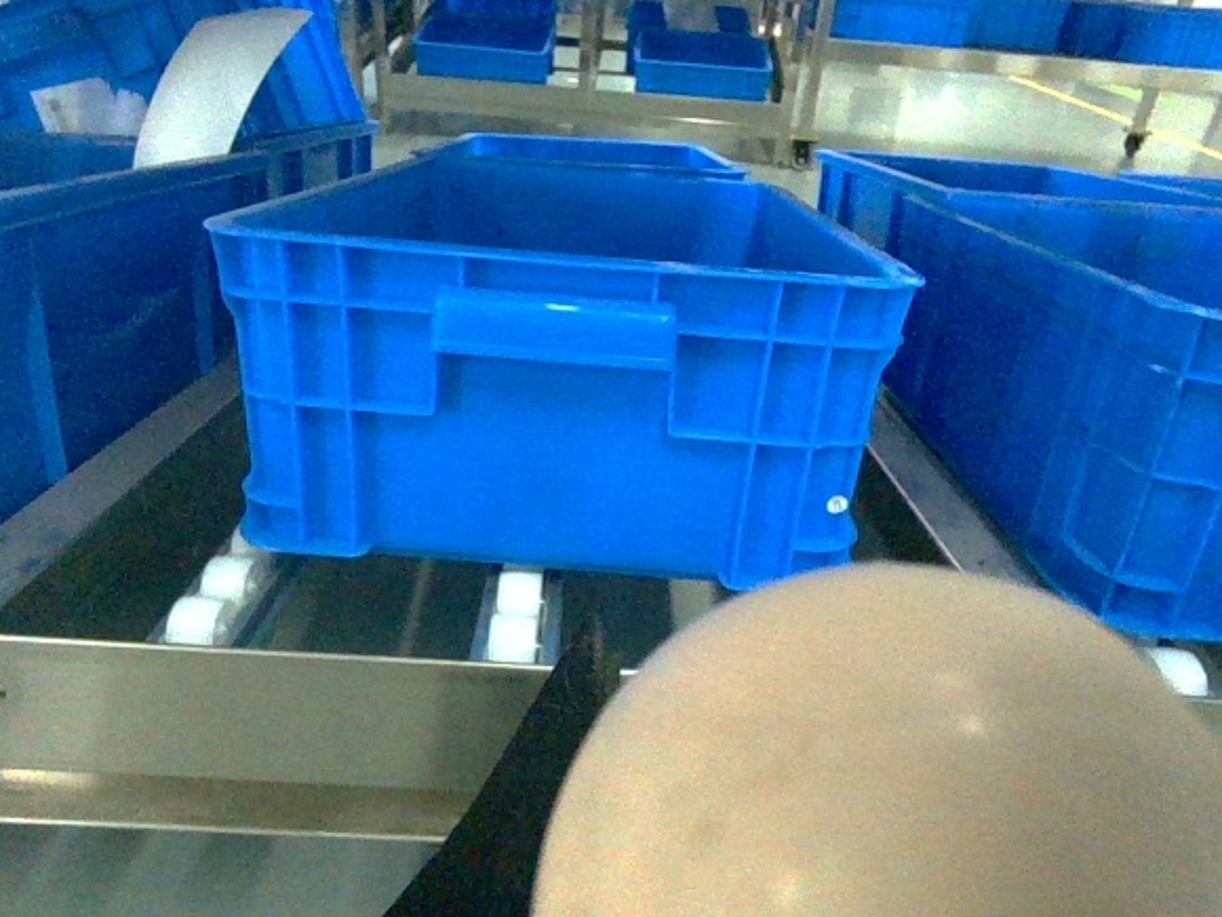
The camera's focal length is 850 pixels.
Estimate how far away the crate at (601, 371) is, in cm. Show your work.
Actual size ≈ 29.0 cm
Opposite edges: (238, 343), (874, 393)
Size in the image = √((874 - 238)² + (393 - 343)²) = 638 px
Depth = focal length × actual size / size in the image = 850 × 29.0 / 638 = 38.6 cm
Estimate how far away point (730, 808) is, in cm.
6.9
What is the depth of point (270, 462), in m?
0.412
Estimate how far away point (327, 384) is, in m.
0.390
